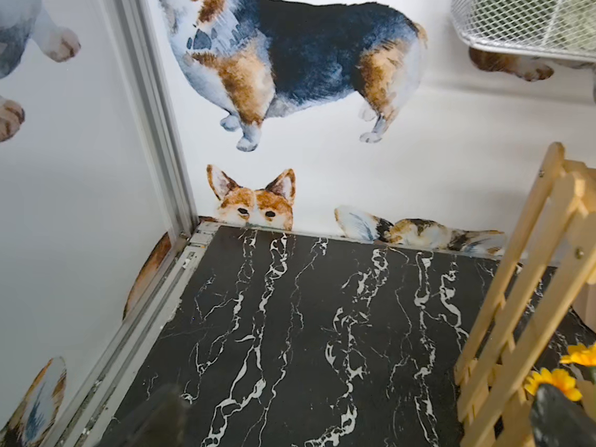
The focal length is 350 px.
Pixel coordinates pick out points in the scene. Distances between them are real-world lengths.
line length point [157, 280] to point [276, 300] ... 0.20 meters
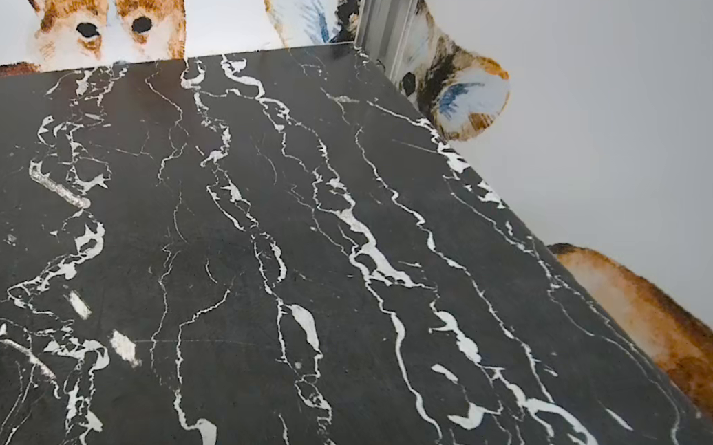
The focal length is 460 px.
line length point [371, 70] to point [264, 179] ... 0.17 meters
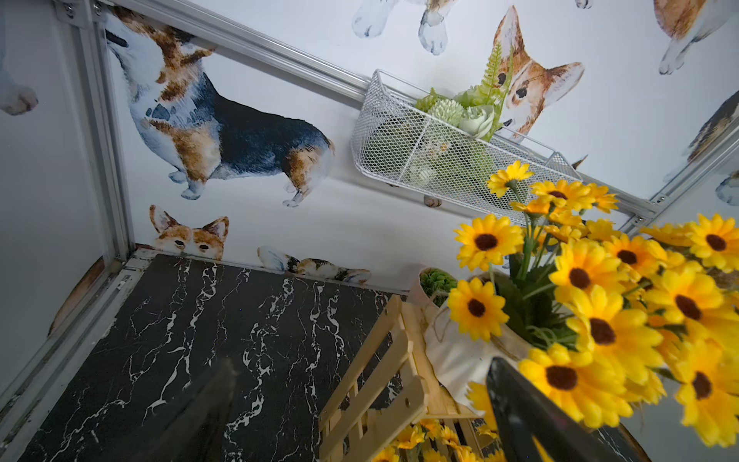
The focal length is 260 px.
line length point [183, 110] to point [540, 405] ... 0.53 meters
